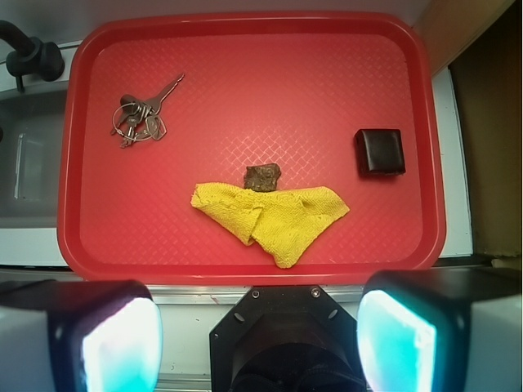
### is the small brown-grey rock thinner than 1.7 centimeters across
(yes/no)
no

### What's the depth to the yellow cloth?
That's 28.6 centimeters.

### How far does the camera sit from the red tray?
About 31.3 centimeters from the camera.

